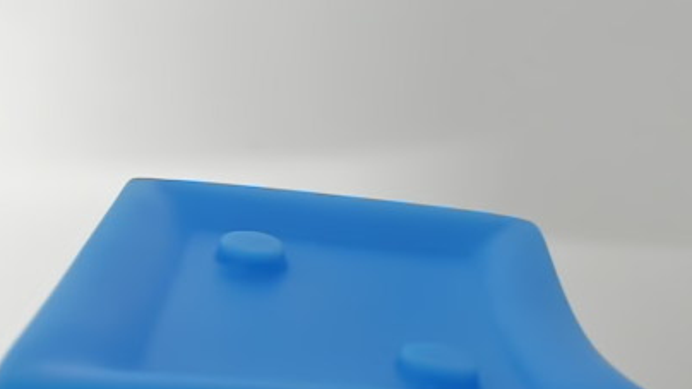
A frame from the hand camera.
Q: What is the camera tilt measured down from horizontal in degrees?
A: 74°.
